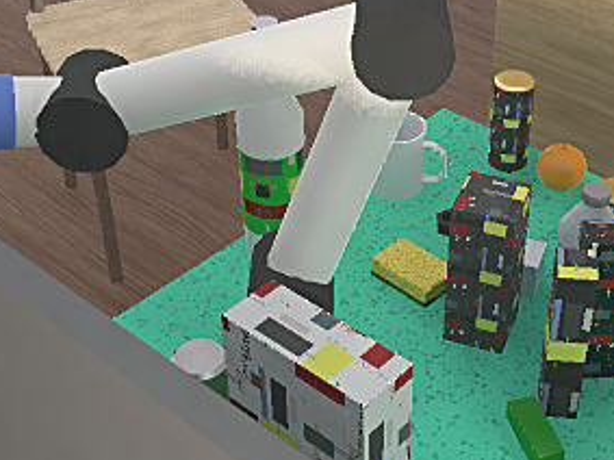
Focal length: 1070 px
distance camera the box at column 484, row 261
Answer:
3.6ft.
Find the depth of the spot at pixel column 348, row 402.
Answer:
2.7ft.
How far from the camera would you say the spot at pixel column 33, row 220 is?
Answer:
8.2ft.
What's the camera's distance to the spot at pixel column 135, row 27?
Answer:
7.4ft.
